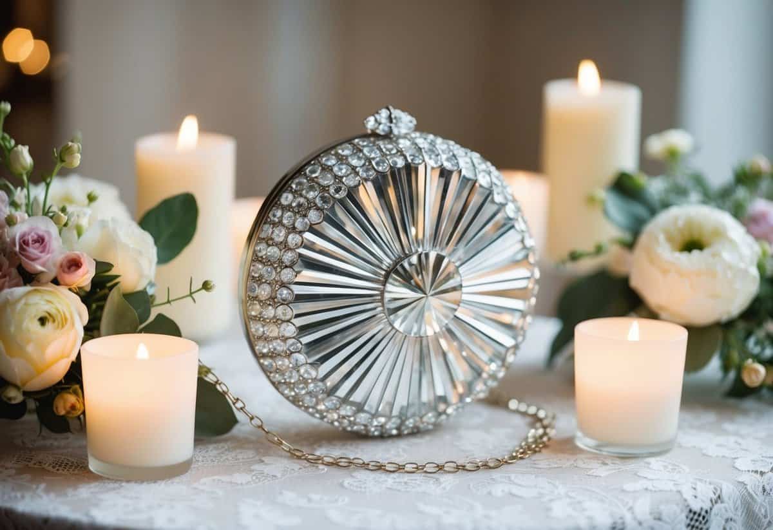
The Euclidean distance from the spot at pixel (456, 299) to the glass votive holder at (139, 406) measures 19.5 cm.
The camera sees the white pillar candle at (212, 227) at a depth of 97.9 cm.
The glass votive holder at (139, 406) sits 73.5 cm from the camera.
